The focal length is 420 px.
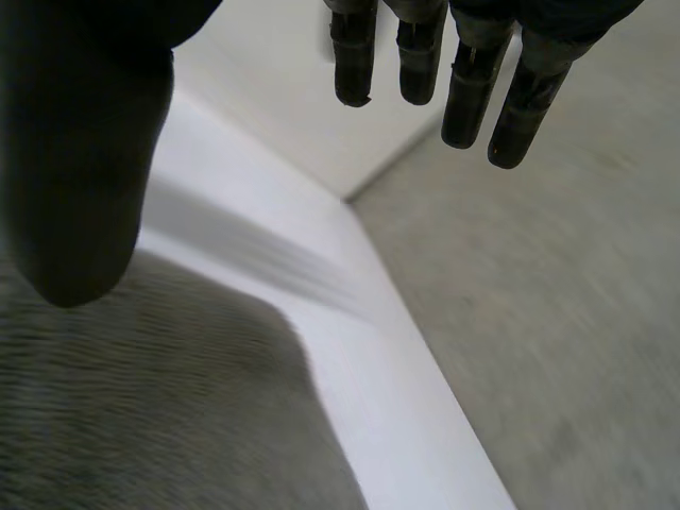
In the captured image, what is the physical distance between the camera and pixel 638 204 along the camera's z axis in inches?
23.32

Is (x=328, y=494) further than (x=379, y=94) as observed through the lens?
No

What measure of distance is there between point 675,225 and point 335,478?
55.6cm

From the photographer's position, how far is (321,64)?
2.269ft

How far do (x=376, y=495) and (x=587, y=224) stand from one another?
50.7cm

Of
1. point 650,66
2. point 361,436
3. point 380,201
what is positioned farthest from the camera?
point 380,201

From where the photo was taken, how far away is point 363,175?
2.966 feet

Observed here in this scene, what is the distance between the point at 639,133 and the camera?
2.043 ft

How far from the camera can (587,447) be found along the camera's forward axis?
0.536 m

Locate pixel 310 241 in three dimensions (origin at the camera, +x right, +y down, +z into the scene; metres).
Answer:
(-0.037, -0.014, 0.615)

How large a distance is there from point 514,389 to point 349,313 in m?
0.280

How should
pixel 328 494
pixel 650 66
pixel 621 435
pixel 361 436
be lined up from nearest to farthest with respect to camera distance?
1. pixel 328 494
2. pixel 361 436
3. pixel 621 435
4. pixel 650 66

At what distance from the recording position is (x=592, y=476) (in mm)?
523

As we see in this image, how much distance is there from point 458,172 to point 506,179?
0.095 m

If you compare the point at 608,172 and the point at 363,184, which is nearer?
the point at 608,172

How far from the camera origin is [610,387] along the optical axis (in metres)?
0.542

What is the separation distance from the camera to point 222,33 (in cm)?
60.5

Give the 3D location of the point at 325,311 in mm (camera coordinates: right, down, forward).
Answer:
(-13, 72, 502)

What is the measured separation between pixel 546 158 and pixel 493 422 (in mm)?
434

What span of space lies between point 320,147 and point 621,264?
533mm

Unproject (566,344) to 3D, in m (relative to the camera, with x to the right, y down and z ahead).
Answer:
(0.327, 0.132, 0.590)

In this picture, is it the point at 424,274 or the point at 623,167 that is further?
the point at 424,274

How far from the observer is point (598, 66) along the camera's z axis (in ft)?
2.286
